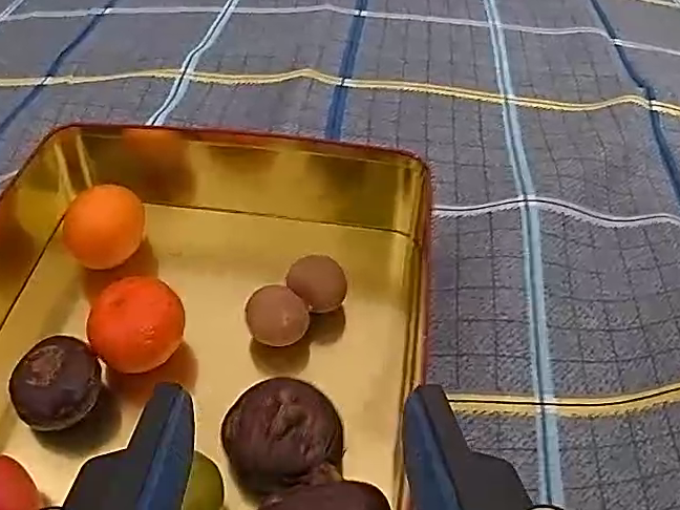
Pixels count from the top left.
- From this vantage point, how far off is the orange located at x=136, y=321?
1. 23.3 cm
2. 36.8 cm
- 1
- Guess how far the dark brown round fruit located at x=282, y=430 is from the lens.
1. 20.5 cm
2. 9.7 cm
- 1
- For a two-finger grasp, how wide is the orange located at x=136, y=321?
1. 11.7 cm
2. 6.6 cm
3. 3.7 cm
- 3
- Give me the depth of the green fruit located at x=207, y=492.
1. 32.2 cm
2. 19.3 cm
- 2
